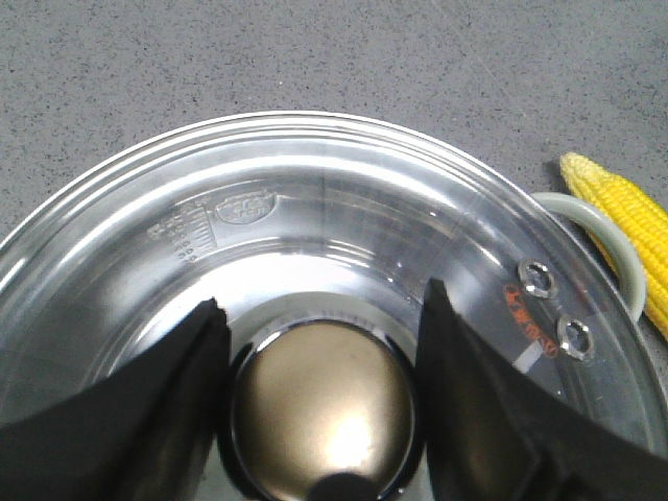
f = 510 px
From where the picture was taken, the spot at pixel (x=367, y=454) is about 0.097 metres away.
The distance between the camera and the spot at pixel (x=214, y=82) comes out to 0.392 metres.
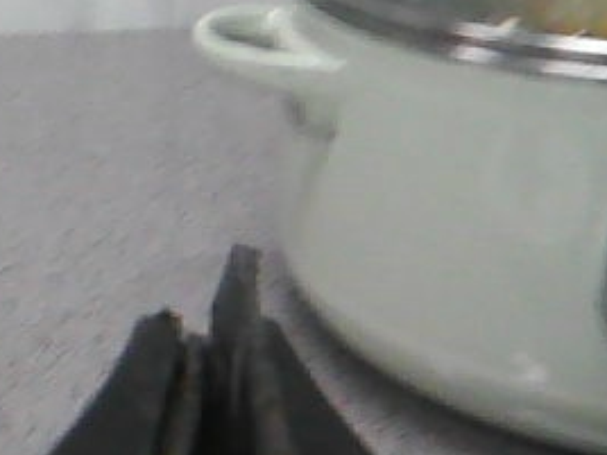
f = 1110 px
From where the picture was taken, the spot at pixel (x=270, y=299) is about 0.450 metres away.
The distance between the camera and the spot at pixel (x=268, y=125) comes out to 0.626 metres.
